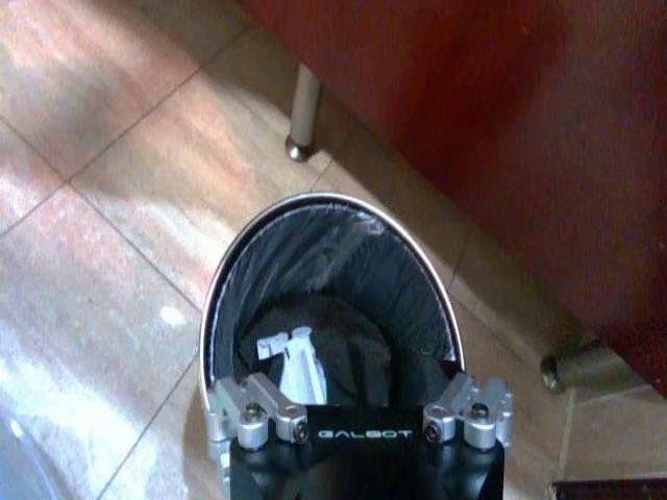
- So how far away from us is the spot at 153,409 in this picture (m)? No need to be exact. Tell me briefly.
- 0.48 metres or so.
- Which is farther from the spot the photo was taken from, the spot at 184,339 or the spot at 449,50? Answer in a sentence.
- That would be the spot at 184,339.
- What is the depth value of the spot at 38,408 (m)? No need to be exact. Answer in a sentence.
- That's 0.44 metres.
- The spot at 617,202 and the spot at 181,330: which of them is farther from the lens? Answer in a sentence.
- The spot at 181,330 is further away.
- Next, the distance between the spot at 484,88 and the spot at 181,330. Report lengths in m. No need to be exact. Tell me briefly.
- About 0.48 metres, straight-line.
